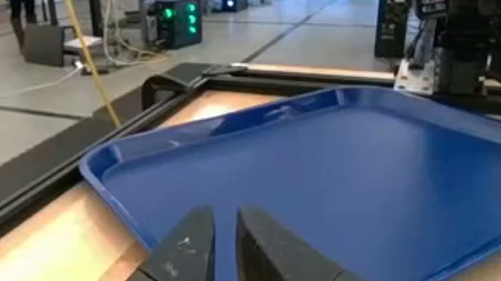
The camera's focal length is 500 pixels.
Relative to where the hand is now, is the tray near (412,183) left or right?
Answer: Right.
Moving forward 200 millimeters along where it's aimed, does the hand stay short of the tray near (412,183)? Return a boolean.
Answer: True
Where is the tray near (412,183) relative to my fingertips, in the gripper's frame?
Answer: Right 211 millimeters, down 139 millimeters, forward 343 millimeters.
